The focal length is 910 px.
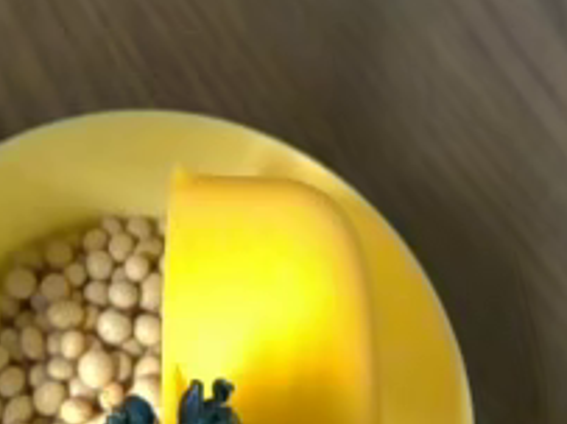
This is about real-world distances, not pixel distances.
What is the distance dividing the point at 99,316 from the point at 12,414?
0.091ft

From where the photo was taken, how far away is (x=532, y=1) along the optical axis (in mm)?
313

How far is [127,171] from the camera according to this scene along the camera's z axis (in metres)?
0.192

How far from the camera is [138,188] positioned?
0.646ft

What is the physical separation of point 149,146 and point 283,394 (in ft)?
0.291

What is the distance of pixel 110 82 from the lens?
0.277m

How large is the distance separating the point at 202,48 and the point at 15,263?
11.6cm

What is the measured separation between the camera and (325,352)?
0.115 meters

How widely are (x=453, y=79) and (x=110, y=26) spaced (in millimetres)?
111

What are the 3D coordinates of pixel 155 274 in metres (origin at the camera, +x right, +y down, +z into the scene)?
(-0.029, 0.014, 0.203)

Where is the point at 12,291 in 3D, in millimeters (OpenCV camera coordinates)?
(-60, 18, 194)

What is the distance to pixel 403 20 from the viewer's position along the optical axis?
30.2cm

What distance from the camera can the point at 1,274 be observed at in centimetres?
19.4

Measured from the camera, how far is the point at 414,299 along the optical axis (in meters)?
0.181

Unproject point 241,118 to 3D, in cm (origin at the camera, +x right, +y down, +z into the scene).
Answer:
(-1.4, -2.9, 28.0)

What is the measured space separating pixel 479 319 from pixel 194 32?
122 mm

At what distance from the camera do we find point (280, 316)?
0.113m
